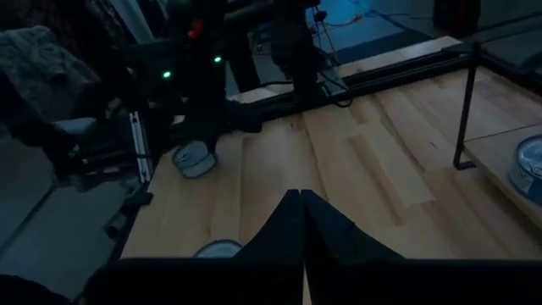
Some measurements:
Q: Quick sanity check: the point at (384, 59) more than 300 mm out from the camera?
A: yep
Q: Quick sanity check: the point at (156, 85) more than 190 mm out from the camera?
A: yep
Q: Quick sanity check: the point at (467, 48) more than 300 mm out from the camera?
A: yep
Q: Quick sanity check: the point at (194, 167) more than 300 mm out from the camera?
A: yep
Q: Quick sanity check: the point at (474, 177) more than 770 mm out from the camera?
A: nope
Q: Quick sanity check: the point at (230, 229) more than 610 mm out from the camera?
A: nope
